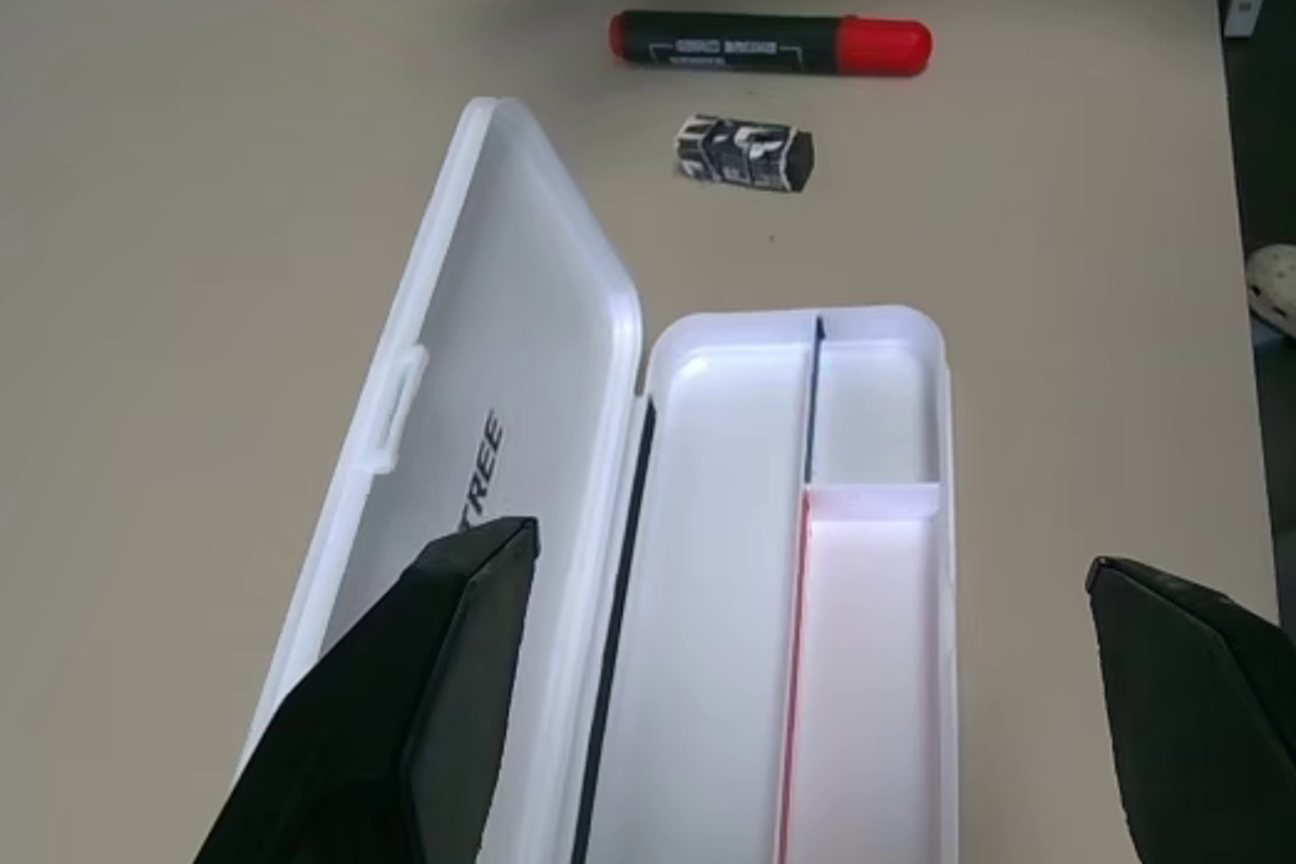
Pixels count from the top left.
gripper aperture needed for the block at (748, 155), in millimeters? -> Approximately 20 mm.
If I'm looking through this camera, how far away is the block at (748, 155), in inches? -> Maybe 13.0 in.
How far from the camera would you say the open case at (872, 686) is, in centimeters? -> The open case at (872, 686) sits about 23.7 cm away.
